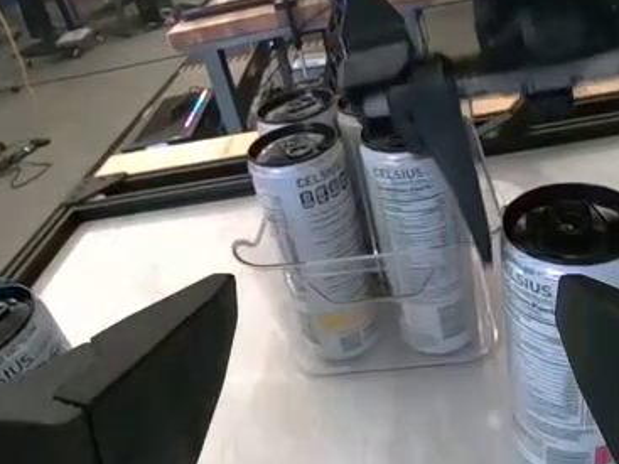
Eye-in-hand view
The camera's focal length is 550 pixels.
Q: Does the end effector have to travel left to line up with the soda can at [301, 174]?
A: Yep.
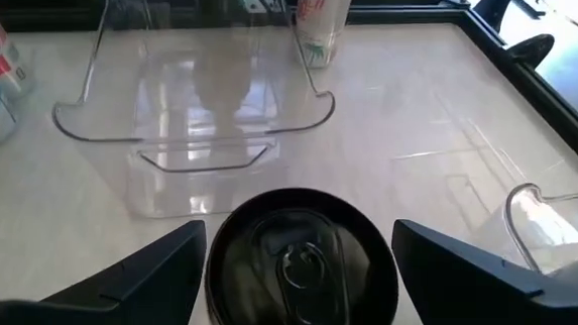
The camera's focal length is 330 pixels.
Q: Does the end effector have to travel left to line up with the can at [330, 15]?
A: Nope.
